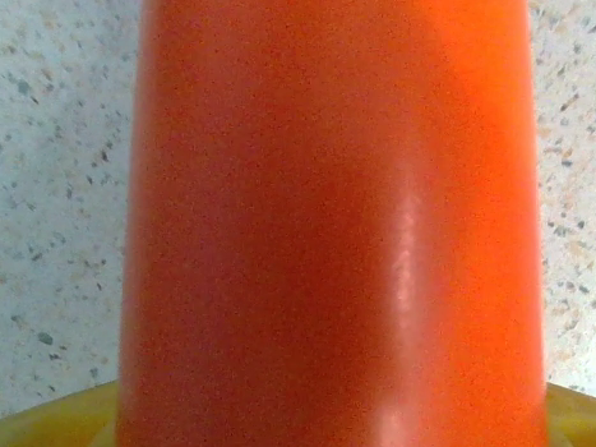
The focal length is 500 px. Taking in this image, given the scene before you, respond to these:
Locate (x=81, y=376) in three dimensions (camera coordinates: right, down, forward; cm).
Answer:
(-6.9, 4.8, 16.3)

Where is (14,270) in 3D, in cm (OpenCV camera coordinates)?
(-9.3, 1.5, 16.9)

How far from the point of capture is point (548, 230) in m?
0.145

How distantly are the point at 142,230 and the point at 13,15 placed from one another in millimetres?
161

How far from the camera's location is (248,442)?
0.166 feet

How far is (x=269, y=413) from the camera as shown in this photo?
0.050 metres

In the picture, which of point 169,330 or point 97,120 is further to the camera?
point 97,120

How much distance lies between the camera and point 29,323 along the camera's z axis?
0.166 meters

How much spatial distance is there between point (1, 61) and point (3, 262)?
7.0 cm

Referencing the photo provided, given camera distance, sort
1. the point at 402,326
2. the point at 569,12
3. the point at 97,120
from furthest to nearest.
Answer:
the point at 97,120
the point at 569,12
the point at 402,326

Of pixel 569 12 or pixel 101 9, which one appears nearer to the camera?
pixel 569 12

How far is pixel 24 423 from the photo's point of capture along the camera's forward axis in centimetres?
7.0

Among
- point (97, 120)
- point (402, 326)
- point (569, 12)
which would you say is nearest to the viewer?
point (402, 326)

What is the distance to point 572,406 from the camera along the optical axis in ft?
0.228

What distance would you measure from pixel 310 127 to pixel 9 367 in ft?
0.521

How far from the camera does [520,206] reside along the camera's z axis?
2.27 inches

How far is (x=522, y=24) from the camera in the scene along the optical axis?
0.205 feet

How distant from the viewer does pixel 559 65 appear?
148 millimetres

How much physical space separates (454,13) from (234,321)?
1.63 inches

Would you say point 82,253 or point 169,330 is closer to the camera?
point 169,330

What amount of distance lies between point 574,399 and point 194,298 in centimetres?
5.8

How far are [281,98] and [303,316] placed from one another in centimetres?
2.2

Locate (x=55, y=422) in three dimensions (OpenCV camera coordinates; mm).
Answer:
(-34, 28, 71)
